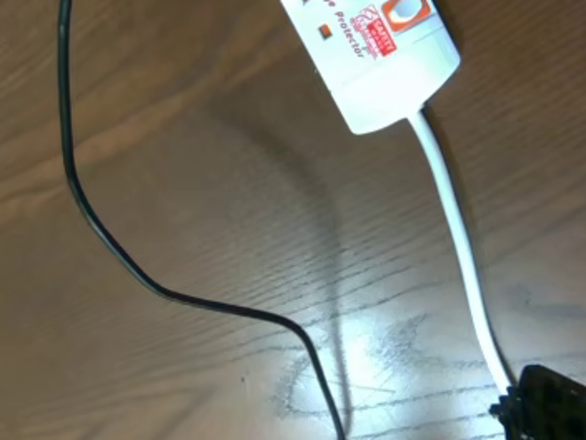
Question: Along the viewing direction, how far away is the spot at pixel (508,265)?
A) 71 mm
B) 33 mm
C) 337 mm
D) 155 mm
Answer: C) 337 mm

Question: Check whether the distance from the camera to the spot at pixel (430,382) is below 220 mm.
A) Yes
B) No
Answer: B) No

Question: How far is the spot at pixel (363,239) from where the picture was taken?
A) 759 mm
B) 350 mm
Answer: B) 350 mm

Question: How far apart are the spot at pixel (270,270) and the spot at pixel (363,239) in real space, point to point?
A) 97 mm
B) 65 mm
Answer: B) 65 mm

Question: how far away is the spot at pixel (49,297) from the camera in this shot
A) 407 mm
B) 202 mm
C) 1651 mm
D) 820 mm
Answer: A) 407 mm

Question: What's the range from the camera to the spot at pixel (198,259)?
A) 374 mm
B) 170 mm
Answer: A) 374 mm

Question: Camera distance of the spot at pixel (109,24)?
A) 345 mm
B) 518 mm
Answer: A) 345 mm

